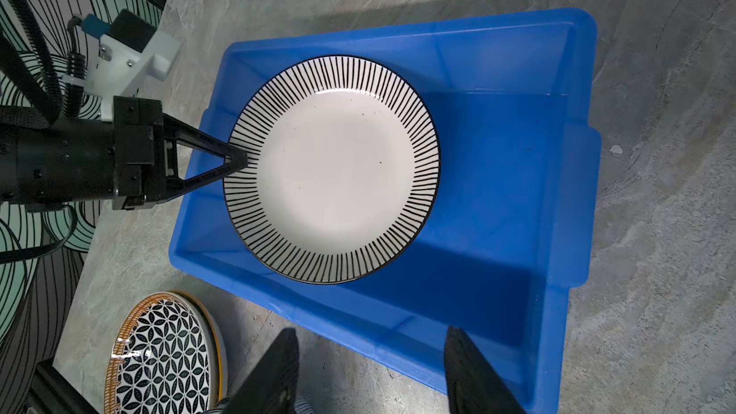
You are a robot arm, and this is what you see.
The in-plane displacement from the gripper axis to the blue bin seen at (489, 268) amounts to 0.11 m right and 0.11 m down.
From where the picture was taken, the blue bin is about 0.27 m away.
